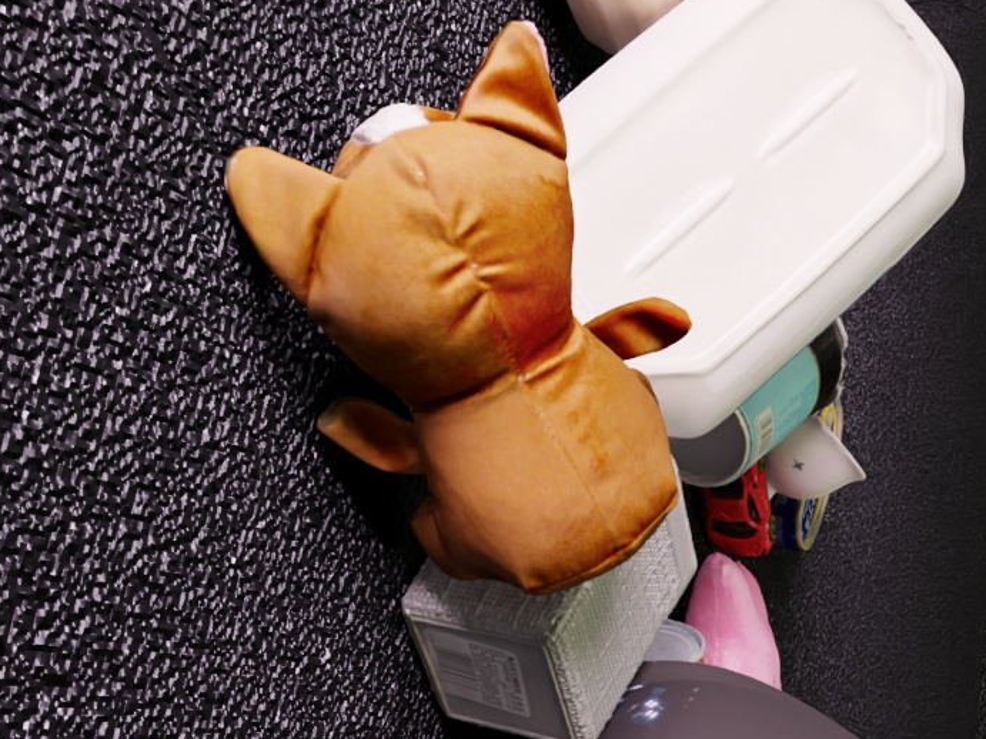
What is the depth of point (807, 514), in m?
1.01
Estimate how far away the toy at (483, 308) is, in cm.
48.7
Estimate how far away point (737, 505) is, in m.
0.88
